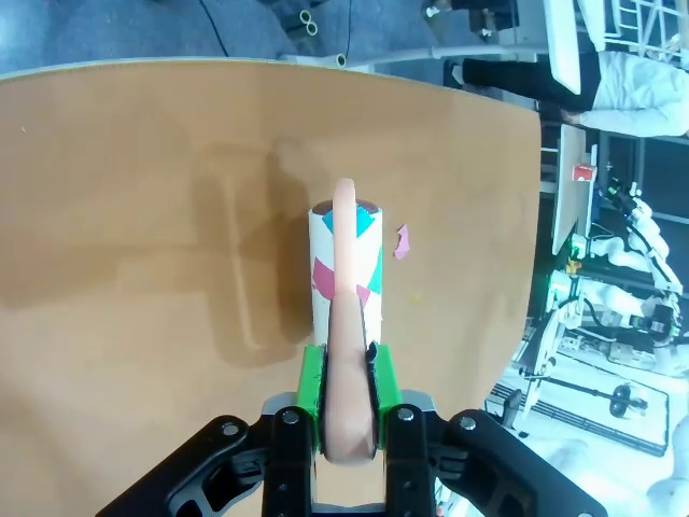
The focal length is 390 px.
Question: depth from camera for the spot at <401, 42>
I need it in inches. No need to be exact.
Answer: 64

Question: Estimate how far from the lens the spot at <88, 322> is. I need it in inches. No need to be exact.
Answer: 6

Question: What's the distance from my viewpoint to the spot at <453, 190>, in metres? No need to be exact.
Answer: 0.43

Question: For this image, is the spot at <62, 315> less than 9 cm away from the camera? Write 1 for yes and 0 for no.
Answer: 0

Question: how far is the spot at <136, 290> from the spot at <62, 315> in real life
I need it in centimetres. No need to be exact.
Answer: 4

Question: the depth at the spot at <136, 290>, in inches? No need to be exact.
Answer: 7

